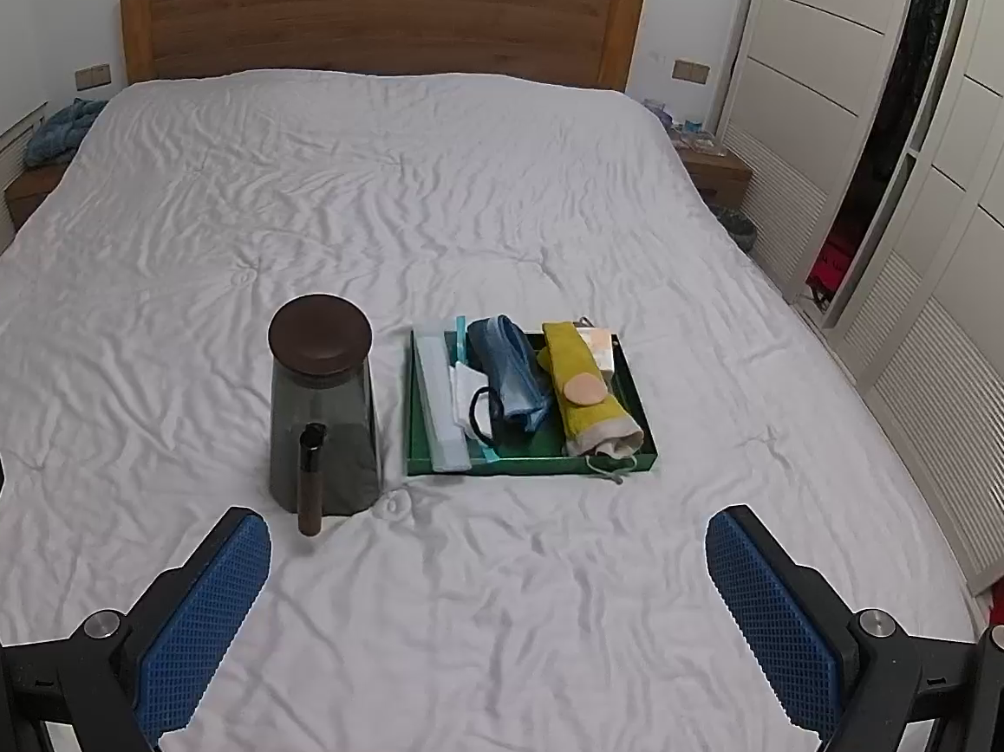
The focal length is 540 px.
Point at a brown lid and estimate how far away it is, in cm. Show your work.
Position in the image: (321, 336)
Edges: (268, 336), (371, 336)
Size in the image = 371 - 268 = 103 px
Physical size ~ 8.6 cm
Depth = focal length * physical size / size in the image = 540 * 8.6 / 103 = 45.1 cm
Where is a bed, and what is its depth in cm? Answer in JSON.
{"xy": [342, 217], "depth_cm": 99.0}
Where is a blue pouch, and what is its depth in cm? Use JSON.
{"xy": [511, 372], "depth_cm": 64.4}
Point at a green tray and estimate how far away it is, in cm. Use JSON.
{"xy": [424, 459], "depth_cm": 57.4}
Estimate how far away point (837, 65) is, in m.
1.164
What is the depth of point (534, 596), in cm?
47.2
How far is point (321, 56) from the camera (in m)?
1.527
